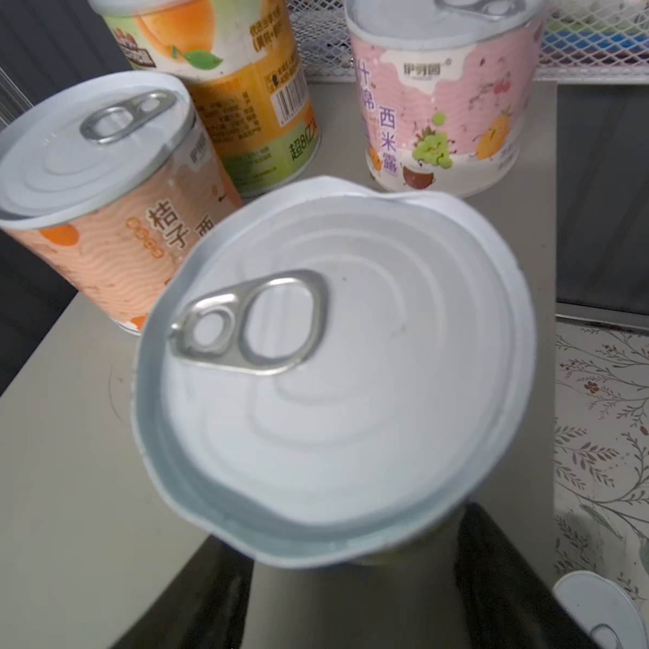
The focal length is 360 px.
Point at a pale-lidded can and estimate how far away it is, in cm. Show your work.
Position in the image: (101, 179)
Opposite edges: (45, 260), (184, 87)
Apparent size = sqrt((184 - 45)**2 + (260 - 87)**2) = 222 px
Actual size ~ 7.3 cm
Depth = focal length * actual size / apparent size = 360 * 7.3 / 222 = 11.8 cm
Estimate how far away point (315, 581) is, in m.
0.100
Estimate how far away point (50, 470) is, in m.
0.131
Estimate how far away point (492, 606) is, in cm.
7.4
